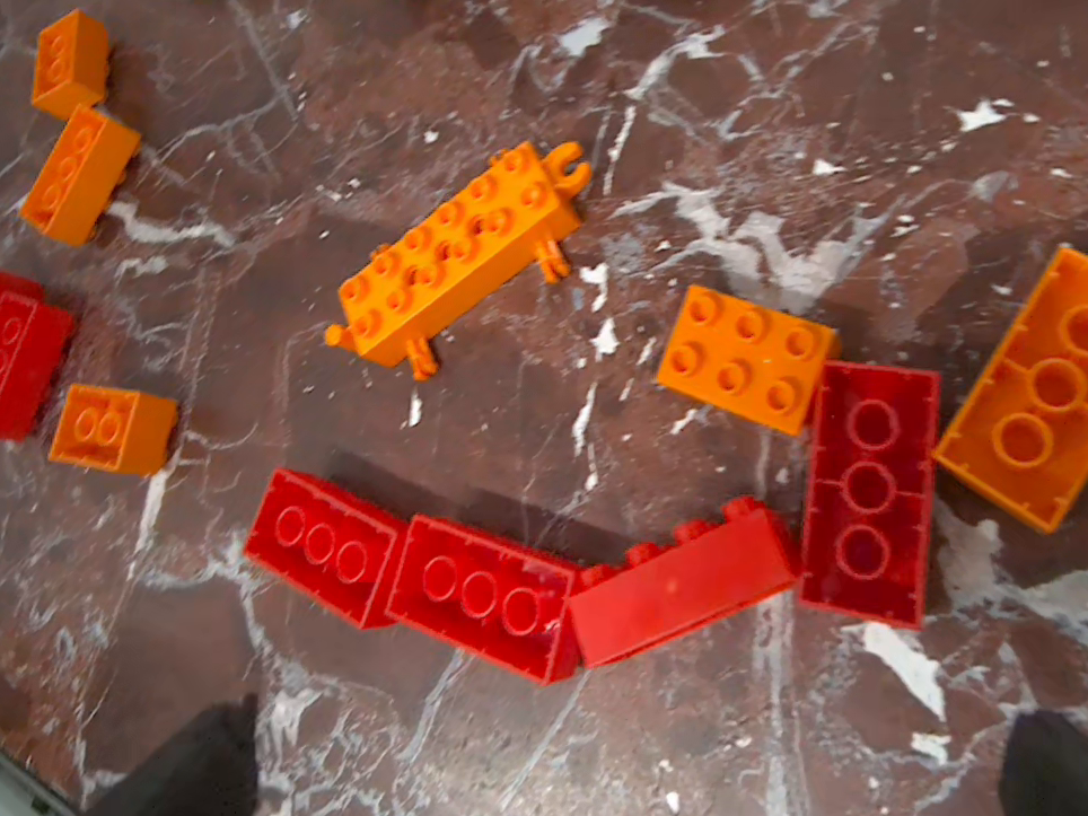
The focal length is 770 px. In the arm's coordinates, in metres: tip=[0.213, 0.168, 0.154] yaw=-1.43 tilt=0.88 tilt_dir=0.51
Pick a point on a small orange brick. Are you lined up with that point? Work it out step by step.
Small orange brick: at (93, 154)
Where the gripper would land, going straight down: (814, 655)
Offset right in the picture ≈ -0.344 m
Offset up in the picture ≈ 0.219 m
Picture right, in the arm's axes = (cos(yaw), sin(yaw)) = (cos(-1.43), sin(-1.43)) = (0.140, -0.990)
Picture up, in the arm's axes = (-sin(yaw), cos(yaw)) = (0.990, 0.140)
Move = offset right · picture right + offset up · picture up = -0.344 · (0.140, -0.990) + 0.219 · (0.990, 0.140) = (0.169, 0.371) m
Goal = tip + move = (0.213, 0.168) + (0.169, 0.371) = (0.382, 0.539) m
Length of the move = √(0.169² + 0.371²) = 0.408 m
Lined up (within 0.02 m)? 0.408 ≥ 0.02, so no
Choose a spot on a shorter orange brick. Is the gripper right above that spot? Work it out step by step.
Shorter orange brick: at (114, 427)
Where the gripper would land, going straight down: (814, 655)
Offset right in the picture ≈ -0.293 m
Offset up in the picture ≈ 0.083 m
Picture right, in the arm's axes = (cos(yaw), sin(yaw)) = (cos(-1.43), sin(-1.43)) = (0.140, -0.990)
Picture up, in the arm's axes = (-sin(yaw), cos(yaw)) = (0.990, 0.140)
Move = offset right · picture right + offset up · picture up = -0.293 · (0.140, -0.990) + 0.083 · (0.990, 0.140) = (0.041, 0.302) m
Goal = tip + move = (0.213, 0.168) + (0.041, 0.302) = (0.254, 0.470) m
Length of the move = √(0.041² + 0.302²) = 0.305 m
Lined up (within 0.02 m)? 0.305 ≥ 0.02, so no
